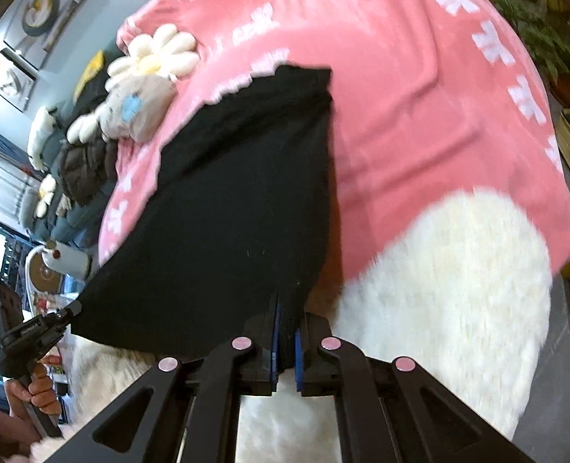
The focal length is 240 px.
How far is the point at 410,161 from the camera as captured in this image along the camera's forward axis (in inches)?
9.83

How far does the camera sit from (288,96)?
336 millimetres

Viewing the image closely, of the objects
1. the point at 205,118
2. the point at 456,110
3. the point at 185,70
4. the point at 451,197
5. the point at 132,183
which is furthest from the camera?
the point at 185,70

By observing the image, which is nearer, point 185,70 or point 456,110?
point 456,110

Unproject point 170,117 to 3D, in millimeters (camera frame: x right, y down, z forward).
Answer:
(-376, -377, 660)

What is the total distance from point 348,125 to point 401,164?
0.097m

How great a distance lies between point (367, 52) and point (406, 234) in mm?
405

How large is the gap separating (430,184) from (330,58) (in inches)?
13.38

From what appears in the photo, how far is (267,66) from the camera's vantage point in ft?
1.495

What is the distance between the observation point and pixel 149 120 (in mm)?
703

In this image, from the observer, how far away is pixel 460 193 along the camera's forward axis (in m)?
0.214

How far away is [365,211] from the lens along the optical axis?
258mm

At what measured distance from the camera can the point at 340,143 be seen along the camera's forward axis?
29.6cm

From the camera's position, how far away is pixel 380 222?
248mm

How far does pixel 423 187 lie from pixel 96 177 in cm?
128.8

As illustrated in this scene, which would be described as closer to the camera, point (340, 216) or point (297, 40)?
point (340, 216)

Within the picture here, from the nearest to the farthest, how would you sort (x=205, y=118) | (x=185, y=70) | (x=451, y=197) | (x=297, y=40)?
(x=451, y=197) → (x=205, y=118) → (x=297, y=40) → (x=185, y=70)

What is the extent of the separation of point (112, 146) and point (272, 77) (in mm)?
842

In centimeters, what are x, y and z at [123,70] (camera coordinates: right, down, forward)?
(-82.7, -82.2, 79.8)

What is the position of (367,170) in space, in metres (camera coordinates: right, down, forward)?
(0.098, -0.073, 0.269)

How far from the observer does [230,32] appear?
796 mm

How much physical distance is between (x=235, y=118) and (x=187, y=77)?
82.5 centimetres

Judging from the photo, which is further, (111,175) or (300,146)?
(111,175)
